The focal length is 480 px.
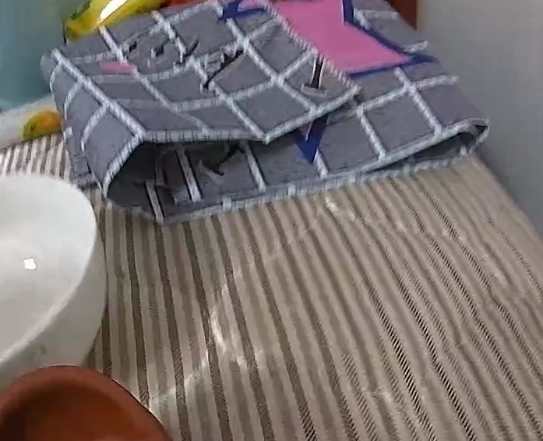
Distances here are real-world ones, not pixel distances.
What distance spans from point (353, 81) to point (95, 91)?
0.16 meters

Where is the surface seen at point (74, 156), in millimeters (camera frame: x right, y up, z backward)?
(-124, 45, -291)

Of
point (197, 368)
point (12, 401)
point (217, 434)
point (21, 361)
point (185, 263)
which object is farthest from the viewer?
point (185, 263)

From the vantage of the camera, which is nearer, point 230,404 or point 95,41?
point 230,404

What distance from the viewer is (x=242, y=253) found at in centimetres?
24.3

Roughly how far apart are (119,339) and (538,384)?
193 mm

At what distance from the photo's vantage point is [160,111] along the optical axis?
0.26 m

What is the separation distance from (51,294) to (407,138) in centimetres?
21.8

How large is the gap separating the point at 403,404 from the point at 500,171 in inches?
14.15

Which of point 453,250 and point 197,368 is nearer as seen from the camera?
point 197,368

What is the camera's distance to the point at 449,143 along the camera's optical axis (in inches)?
11.68

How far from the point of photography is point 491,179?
0.971ft

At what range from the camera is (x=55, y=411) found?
10.4 cm

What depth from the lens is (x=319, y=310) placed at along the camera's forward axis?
21.3 centimetres

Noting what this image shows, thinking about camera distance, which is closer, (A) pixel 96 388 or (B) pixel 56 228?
(A) pixel 96 388

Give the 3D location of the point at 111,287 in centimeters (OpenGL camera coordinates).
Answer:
(-8.0, -3.2, -22.7)

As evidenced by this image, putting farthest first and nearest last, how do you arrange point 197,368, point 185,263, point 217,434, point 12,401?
1. point 185,263
2. point 197,368
3. point 217,434
4. point 12,401

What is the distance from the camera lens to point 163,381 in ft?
0.61

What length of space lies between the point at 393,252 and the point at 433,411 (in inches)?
3.48

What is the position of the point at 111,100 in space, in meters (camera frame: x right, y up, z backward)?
(-0.086, 0.070, -0.253)

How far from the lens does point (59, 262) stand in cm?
19.7

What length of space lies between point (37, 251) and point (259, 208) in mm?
122

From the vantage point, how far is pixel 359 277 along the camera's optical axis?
228 mm
